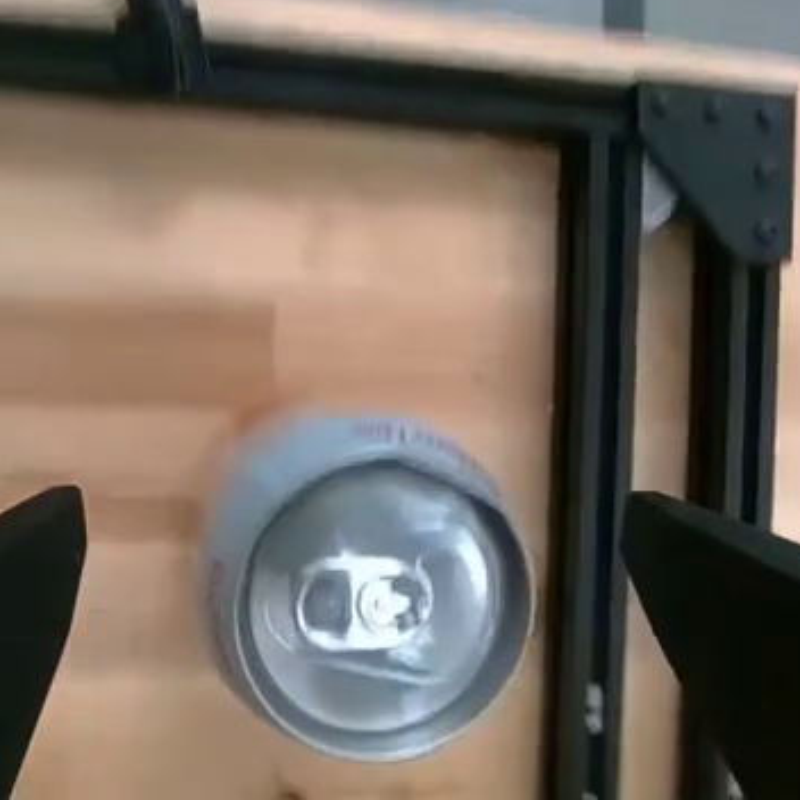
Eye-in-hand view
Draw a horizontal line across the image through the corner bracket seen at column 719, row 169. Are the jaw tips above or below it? below
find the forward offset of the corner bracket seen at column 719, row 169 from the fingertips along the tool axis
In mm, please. 173 millimetres
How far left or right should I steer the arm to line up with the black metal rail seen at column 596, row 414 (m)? right by 0.092 metres
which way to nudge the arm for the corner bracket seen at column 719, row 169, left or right right
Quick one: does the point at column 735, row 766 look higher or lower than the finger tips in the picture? lower
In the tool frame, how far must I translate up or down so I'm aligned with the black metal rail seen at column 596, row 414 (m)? down by 0.043 metres
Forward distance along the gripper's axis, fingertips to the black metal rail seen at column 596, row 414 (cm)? 14.4 centimetres
